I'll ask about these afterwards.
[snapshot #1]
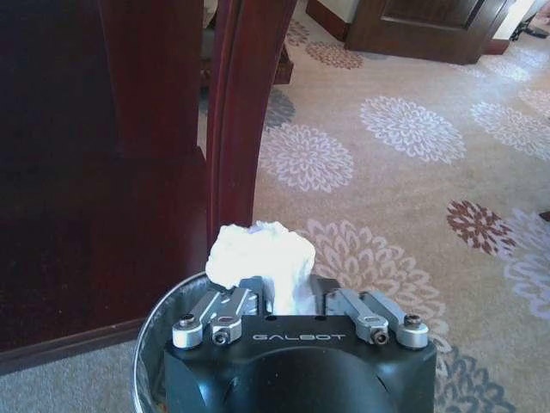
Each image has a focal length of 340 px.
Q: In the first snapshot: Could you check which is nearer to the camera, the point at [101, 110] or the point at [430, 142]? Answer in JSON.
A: {"answer": "point at [101, 110]"}
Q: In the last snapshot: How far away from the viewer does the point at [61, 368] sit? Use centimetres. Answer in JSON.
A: {"answer_cm": 54.9}
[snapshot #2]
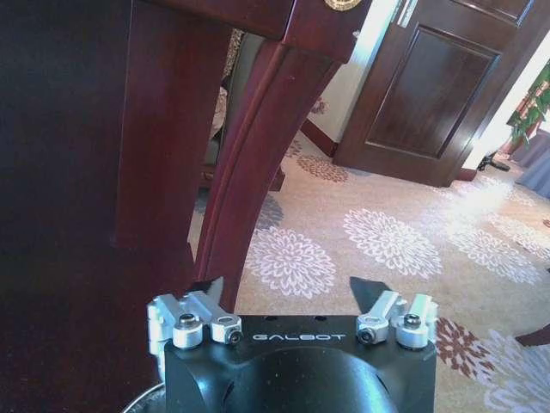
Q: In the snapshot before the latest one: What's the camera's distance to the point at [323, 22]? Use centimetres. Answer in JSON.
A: {"answer_cm": 191.8}
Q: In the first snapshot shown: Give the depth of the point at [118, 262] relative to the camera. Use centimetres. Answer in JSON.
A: {"answer_cm": 61.8}
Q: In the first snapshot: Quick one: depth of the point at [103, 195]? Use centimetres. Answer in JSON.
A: {"answer_cm": 71.1}
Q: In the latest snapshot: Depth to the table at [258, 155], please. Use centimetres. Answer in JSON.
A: {"answer_cm": 39.4}
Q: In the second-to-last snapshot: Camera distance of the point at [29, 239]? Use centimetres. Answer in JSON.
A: {"answer_cm": 61.4}
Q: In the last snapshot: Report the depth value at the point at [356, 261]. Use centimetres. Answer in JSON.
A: {"answer_cm": 121.1}
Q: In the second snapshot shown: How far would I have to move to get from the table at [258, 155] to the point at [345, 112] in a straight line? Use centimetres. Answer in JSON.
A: {"answer_cm": 167.7}
